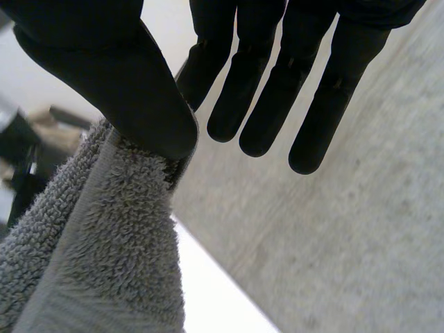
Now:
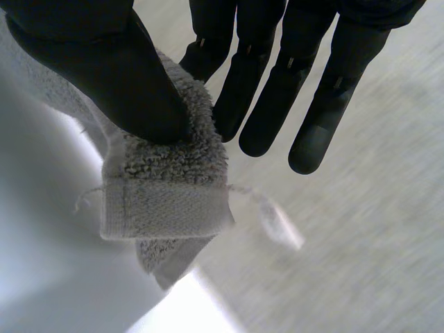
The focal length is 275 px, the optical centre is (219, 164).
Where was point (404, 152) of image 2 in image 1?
out of view
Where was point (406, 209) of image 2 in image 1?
out of view
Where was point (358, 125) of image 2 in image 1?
out of view
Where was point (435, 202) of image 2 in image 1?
out of view
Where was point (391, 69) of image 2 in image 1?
out of view
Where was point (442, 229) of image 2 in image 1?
out of view
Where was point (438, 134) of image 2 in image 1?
out of view
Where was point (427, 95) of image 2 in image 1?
out of view
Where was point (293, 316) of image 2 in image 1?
out of view
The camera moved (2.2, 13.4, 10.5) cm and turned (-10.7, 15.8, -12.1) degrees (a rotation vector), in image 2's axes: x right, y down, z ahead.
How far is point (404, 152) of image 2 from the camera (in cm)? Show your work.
Same point in image 1: out of view, so can't triangulate
Depth ≈ 52.1 cm
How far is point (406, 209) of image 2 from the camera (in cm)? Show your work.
Same point in image 1: out of view, so can't triangulate
Depth ≈ 51.1 cm
